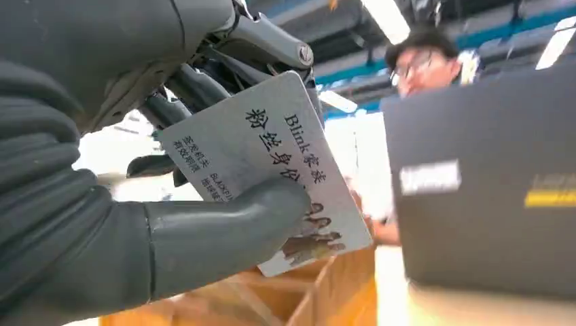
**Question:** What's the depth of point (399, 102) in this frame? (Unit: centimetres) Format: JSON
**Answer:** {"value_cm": 35.0}

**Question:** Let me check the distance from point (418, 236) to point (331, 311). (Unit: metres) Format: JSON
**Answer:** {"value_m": 0.217}

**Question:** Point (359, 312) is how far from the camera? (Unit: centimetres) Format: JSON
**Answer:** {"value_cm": 22.8}

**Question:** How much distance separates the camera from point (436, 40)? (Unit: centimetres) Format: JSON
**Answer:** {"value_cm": 66.2}

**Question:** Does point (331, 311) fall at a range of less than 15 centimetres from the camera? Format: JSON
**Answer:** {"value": false}

